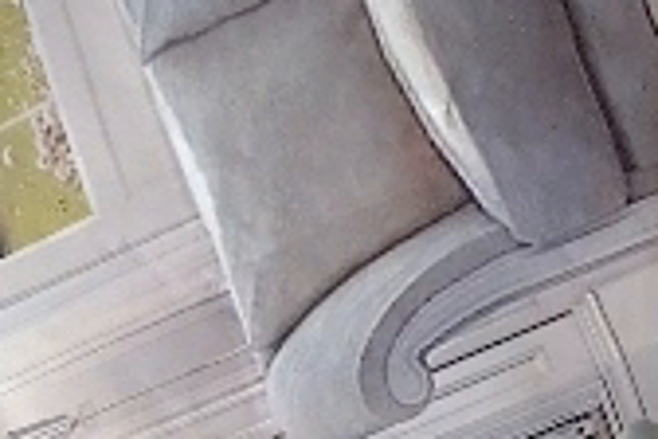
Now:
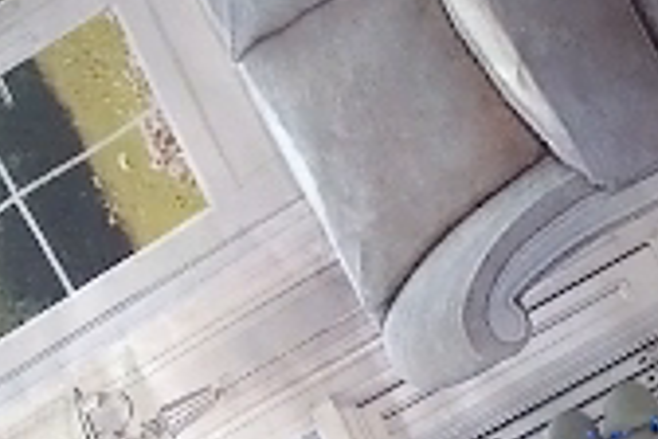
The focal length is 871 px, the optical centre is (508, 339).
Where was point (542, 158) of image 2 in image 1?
[463, 205]
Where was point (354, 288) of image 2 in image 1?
[242, 323]
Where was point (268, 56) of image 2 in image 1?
[178, 62]
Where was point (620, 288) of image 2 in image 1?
[536, 358]
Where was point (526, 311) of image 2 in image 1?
[429, 371]
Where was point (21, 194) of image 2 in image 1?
out of view
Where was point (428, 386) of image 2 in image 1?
out of view
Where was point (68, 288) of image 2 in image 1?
out of view
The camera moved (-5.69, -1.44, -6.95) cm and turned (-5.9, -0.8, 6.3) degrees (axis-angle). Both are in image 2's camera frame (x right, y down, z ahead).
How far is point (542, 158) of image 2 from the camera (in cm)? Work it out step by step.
Match in image 1: (463, 205)
Lens distortion: small, but non-square pixels can throw off triangulation
Estimated depth ≈ 62.2 cm
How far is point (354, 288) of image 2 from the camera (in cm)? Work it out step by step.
Match in image 1: (242, 323)
Lens distortion: small
Without the rotation = (242, 323) rotated by (5.9, 0.8, -6.3) degrees = (249, 262)
Shift in x = 249 − 354 = -105 px
Pixels from centre = 249 − 508 = -259 px
Depth = (focal length × move right − pixels from centre × move ahead) ÷ shift = (871 × (-5.69) − (-259) × (-6.95)) ÷ (-105) = (-4955.99 − 1800.05) ÷ (-105) = -6756.04 ÷ (-105) = 64.3 cm
